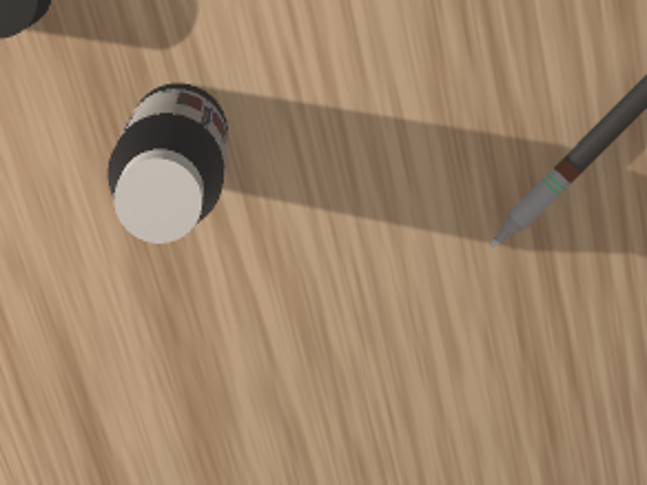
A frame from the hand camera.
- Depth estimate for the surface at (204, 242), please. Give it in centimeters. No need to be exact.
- Its depth is about 47 cm.
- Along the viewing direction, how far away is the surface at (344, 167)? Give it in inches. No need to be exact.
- Roughly 18 in from the viewpoint.
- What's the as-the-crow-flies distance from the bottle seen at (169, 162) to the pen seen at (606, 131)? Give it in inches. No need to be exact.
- Estimated: 8 in.
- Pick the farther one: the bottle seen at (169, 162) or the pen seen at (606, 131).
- The more distant is the pen.
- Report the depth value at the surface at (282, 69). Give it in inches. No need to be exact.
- Roughly 17 in from the viewpoint.
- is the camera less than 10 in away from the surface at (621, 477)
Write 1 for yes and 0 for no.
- 0
